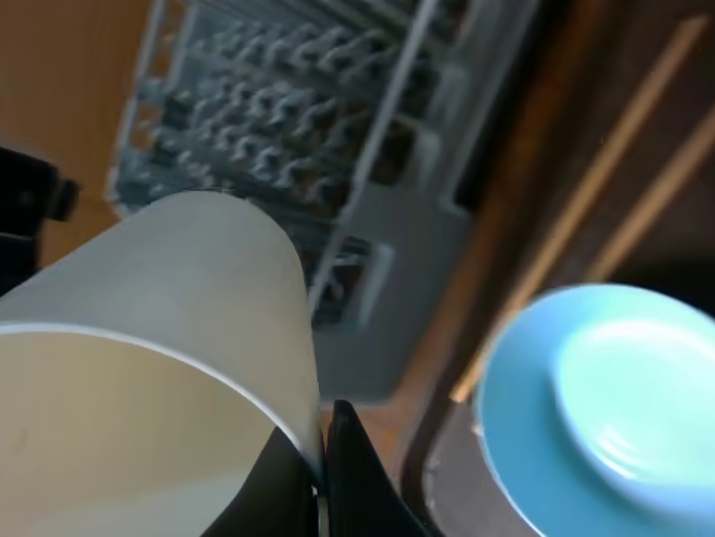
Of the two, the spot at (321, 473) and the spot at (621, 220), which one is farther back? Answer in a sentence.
Ranking the spot at (321, 473) and the spot at (621, 220) by depth, the farther comes out as the spot at (621, 220).
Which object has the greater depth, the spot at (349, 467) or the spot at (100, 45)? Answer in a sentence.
Comparing the spot at (100, 45) and the spot at (349, 467), the more distant object is the spot at (100, 45).
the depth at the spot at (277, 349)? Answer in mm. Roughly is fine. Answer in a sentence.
Seen from the camera, the spot at (277, 349) lies at a depth of 84 millimeters.
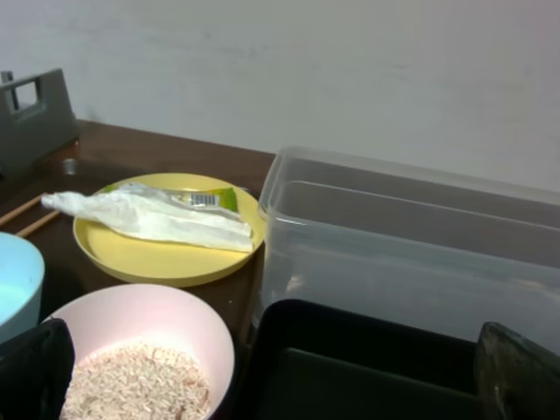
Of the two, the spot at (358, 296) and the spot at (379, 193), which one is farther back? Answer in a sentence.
Ranking the spot at (358, 296) and the spot at (379, 193) by depth, the farther comes out as the spot at (379, 193).
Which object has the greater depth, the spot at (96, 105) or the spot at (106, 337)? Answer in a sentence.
Comparing the spot at (106, 337) and the spot at (96, 105), the more distant object is the spot at (96, 105).
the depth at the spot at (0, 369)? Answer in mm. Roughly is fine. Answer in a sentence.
Seen from the camera, the spot at (0, 369) lies at a depth of 72 millimeters.
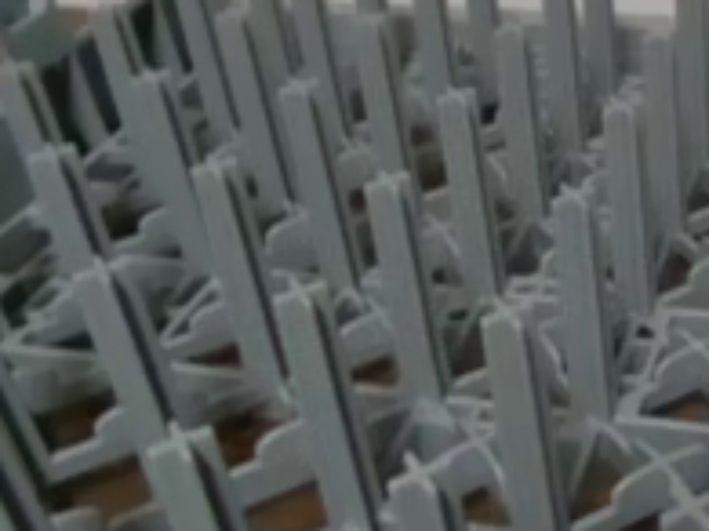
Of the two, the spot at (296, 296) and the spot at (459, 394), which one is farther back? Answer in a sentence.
Ranking the spot at (296, 296) and the spot at (459, 394) by depth, the farther comes out as the spot at (459, 394).
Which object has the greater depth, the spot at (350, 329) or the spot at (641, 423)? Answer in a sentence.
Comparing the spot at (641, 423) and the spot at (350, 329), the more distant object is the spot at (350, 329).
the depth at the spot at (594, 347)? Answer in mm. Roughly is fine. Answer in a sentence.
Seen from the camera, the spot at (594, 347) lies at a depth of 337 millimeters.
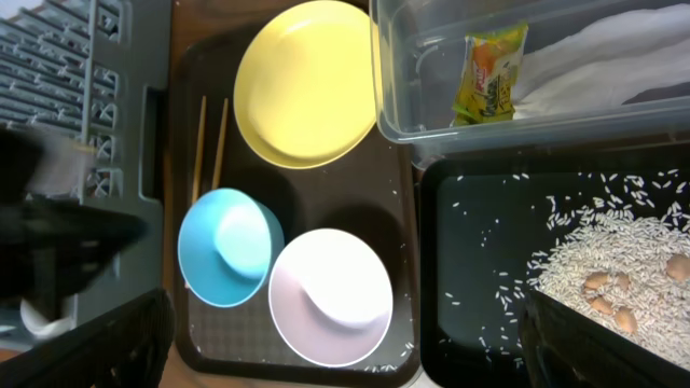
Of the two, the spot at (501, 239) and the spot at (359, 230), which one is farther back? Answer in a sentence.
Ranking the spot at (501, 239) and the spot at (359, 230) by depth, the farther comes out as the spot at (359, 230).
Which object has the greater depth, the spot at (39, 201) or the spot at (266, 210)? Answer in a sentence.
Comparing the spot at (266, 210) and the spot at (39, 201), the more distant object is the spot at (266, 210).
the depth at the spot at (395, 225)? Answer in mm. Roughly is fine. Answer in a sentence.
Seen from the camera, the spot at (395, 225) lies at a depth of 340 millimeters.
